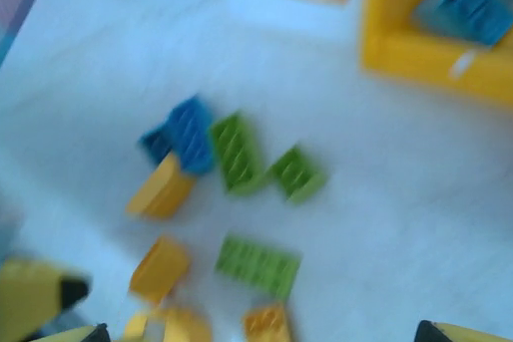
Q1. To correct an aim that landed on the blue brick at pixel <465, 7> when the small green lego at pixel <267, 268> was the target, which way in the image should it move, left or right?
A1. left

Q2. Reading the picture as a north-up map, is the small green lego at pixel <267, 268> further south than the blue brick at pixel <465, 7>?
A2. yes

Q3. If a robot asked for the item further left, in the camera's view, chose wrongly, which did it take, the small green lego at pixel <267, 268> or the blue brick at pixel <465, 7>?
A3. the blue brick

Q4. Reading the picture as a north-up map, is the small green lego at pixel <267, 268> further north than the blue brick at pixel <465, 7>?
A4. no

